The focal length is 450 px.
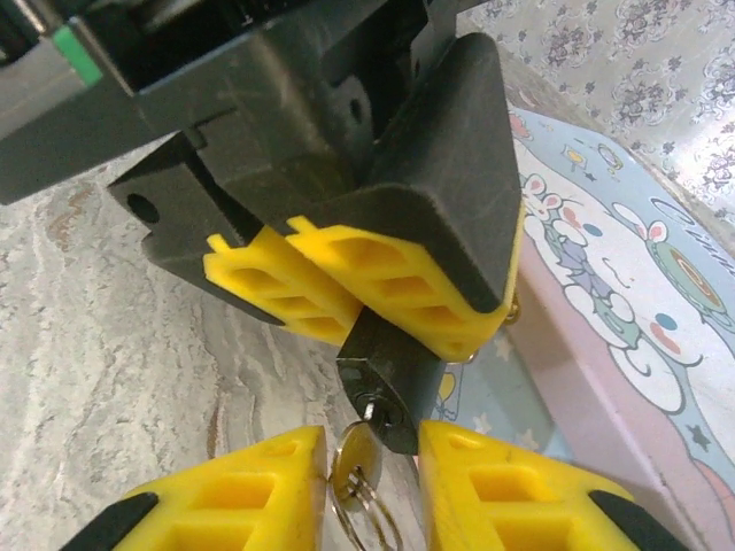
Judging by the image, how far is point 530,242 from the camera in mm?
120

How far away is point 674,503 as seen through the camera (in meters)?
0.08

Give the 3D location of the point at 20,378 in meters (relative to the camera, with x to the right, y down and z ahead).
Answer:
(-0.096, 0.028, 0.122)

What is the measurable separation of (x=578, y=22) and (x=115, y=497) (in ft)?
2.08

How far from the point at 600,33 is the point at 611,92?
0.07m

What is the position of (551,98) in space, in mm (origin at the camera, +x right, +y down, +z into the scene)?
(204, -199, 498)

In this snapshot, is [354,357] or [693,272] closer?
[354,357]

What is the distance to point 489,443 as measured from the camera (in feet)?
0.26

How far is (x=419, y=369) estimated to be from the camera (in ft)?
0.31

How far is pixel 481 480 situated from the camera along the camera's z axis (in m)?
0.07

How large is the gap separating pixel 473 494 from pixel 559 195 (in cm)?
11.5

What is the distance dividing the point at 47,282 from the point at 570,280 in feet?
0.51

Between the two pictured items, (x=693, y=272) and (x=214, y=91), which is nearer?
(x=214, y=91)

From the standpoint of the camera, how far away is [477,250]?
67 millimetres

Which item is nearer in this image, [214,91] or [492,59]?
[214,91]

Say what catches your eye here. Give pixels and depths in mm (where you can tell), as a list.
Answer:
- key [357, 458]: 92 mm
- wire ring [358, 510]
- padlock [387, 365]: 89 mm

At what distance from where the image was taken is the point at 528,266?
111 millimetres

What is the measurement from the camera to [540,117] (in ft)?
0.63
